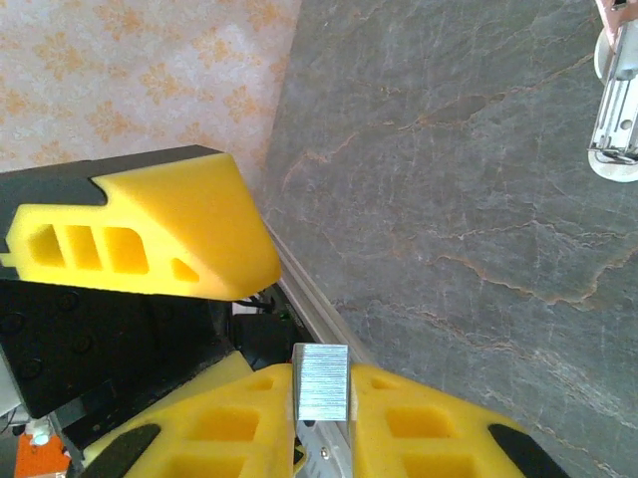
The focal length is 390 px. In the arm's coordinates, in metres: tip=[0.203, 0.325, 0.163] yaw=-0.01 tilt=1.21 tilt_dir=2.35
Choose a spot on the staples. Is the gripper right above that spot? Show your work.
Staples: at (321, 381)
Where the gripper would land: right of the image
Offset right in the image ≈ 0.007 m (measured parallel to the ground, though from here the point appears left of the landing spot)
Offset up in the image ≈ 0.000 m
Image right, in the arm's axes = (cos(yaw), sin(yaw)) = (cos(-0.01), sin(-0.01)) = (1.000, -0.010)
Image up, in the arm's axes = (-sin(yaw), cos(yaw)) = (0.010, 1.000)
Move = offset right · image right + offset up · image up = 0.007 · (1.000, -0.010) + 0.000 · (0.010, 1.000) = (0.007, 0.000) m
Goal = tip + move = (0.203, 0.325) + (0.007, 0.000) = (0.210, 0.325) m
Length of the move = √(0.007² + 0.000²) = 0.007 m
Lined up (within 0.02 m)? 0.007 < 0.02, so yes
